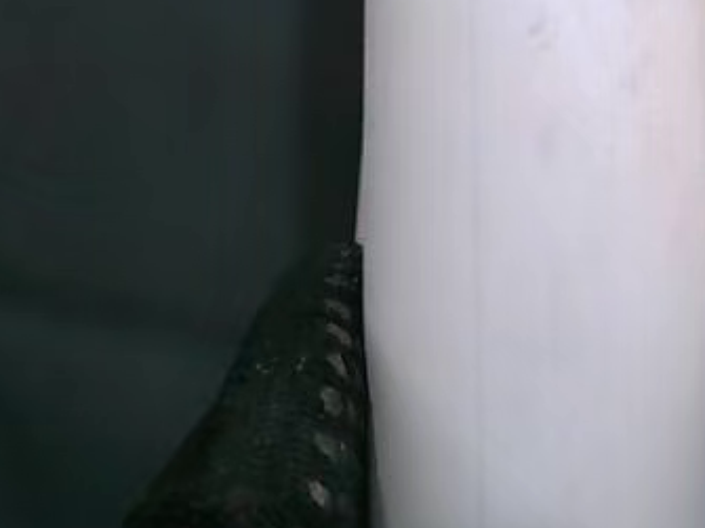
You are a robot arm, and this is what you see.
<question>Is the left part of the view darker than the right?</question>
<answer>Yes, the left is much darker.</answer>
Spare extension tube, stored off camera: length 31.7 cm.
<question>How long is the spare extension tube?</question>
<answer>The spare extension tube is 31.7 cm long.</answer>
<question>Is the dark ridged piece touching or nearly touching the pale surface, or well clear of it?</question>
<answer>It's right up against the pale surface, touching or nearly so.</answer>
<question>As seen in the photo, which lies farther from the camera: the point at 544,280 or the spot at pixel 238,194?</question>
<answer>the spot at pixel 238,194</answer>
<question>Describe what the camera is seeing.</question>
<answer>A close-up with a big smooth whitish surface filling the right side, a dark tapered piece with a row of light bumps along its edge at lower centre, and a dim dark greenish background on the left.</answer>
